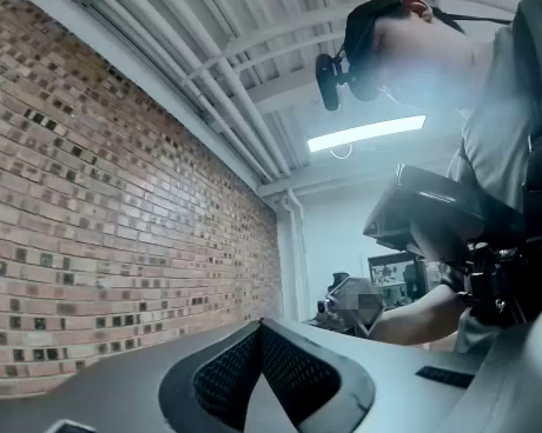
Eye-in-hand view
From the lens, point (x=383, y=106) is about 1.71 m away.
Seen from the camera, point (x=362, y=248) lies at a depth of 2.53 m.
The depth of point (x=311, y=77) is 1.34 m.
Comparing point (x=362, y=108) and point (x=298, y=199), the more distant object is point (x=298, y=199).
Between point (x=257, y=193) and point (x=189, y=320), the object deeper in the scene is point (x=257, y=193).
